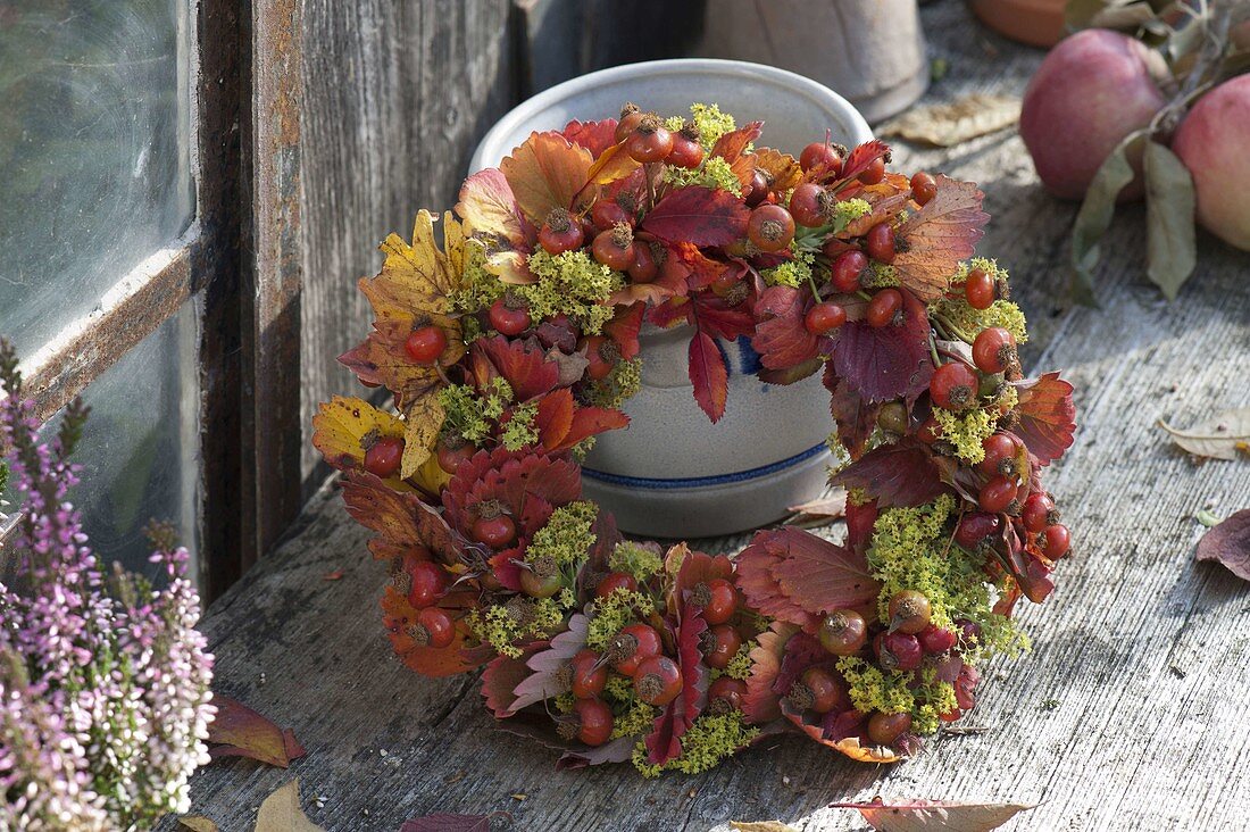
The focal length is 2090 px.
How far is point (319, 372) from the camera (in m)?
0.878
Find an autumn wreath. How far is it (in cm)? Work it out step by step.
Position in the image: (571, 374)
Edges: (346, 362), (1058, 518)
Apparent size = sqrt((1058 - 346)**2 + (518 - 362)**2) = 729 px
Real size ~ 25.5 cm
Depth = focal length * real size / apparent size = 2090 * 25.5 / 729 = 73.1 cm
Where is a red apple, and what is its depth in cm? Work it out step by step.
Position in the image: (1088, 107)
Edges: (1046, 185), (1127, 36)
Apparent size = sqrt((1127 - 1046)**2 + (185 - 36)**2) = 170 px
Real size ~ 8.0 cm
Depth = focal length * real size / apparent size = 2090 * 8.0 / 170 = 98.4 cm
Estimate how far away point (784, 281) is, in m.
0.722
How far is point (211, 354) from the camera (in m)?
0.823
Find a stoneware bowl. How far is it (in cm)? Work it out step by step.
Position in the image: (665, 408)
Edges: (684, 59), (714, 532)
Apparent size = sqrt((714 - 684)**2 + (532 - 59)**2) = 474 px
Real size ~ 18.6 cm
Depth = focal length * real size / apparent size = 2090 * 18.6 / 474 = 82.0 cm
